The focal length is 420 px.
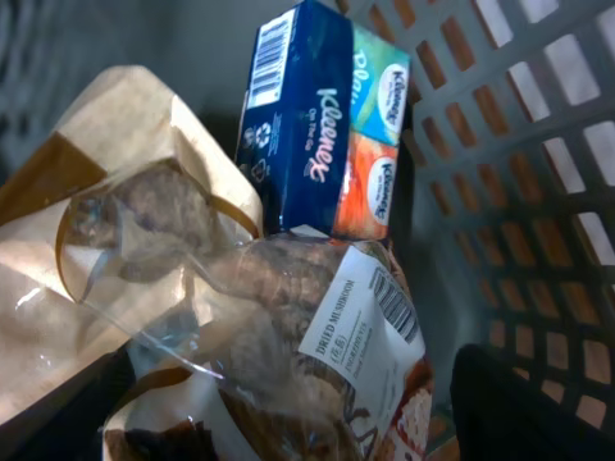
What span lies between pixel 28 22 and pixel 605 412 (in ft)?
1.255

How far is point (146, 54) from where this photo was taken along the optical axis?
0.268 meters

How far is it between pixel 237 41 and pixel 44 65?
0.121 meters

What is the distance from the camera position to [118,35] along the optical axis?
10.41 inches

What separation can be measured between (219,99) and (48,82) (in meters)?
0.105

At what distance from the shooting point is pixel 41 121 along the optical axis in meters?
0.254

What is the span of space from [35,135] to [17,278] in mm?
165

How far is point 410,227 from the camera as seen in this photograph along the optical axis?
0.279 m

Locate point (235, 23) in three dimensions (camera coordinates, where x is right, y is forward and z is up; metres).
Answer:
(-0.047, 0.272, 0.136)

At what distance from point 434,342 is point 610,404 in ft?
0.345

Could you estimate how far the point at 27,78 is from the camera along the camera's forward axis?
0.253 metres

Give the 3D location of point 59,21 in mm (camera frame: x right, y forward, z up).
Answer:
(-154, 256, 130)

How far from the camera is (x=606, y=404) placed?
0.197m

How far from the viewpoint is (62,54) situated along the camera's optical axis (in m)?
0.258

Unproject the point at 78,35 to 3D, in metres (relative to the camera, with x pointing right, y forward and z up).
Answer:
(-0.144, 0.259, 0.123)

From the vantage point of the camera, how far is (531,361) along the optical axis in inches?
9.44

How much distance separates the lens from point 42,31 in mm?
254
